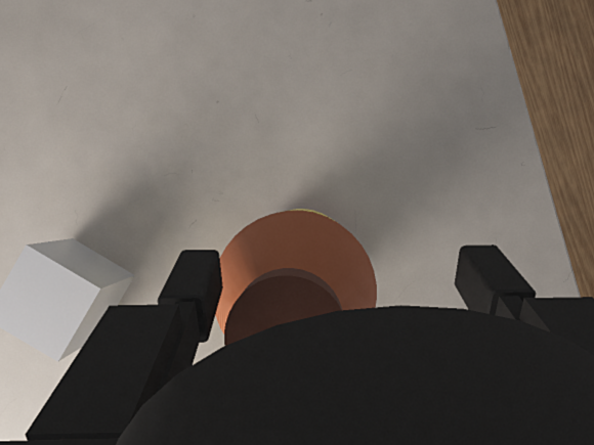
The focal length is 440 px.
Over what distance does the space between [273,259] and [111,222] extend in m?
0.193

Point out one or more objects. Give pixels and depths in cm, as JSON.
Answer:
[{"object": "block", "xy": [57, 296], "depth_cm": 24.3}, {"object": "bottle", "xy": [291, 286], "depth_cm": 10.6}]

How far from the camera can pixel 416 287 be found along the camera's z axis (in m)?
0.284

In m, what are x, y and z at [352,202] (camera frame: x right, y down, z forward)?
(0.036, -0.013, 0.283)

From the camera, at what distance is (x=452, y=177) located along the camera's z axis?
0.280 m

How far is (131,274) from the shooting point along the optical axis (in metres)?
0.287

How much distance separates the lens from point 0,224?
291 mm

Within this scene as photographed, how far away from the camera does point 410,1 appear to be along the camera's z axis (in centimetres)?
27.7

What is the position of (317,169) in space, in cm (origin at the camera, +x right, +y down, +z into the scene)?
(1.3, -3.4, 28.3)

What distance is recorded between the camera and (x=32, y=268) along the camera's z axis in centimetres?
24.3

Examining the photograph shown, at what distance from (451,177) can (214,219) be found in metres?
0.154

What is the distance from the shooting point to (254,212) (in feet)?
0.935

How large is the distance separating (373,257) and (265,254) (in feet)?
0.521

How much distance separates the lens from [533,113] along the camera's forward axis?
106.6cm

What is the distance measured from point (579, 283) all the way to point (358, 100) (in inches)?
41.68
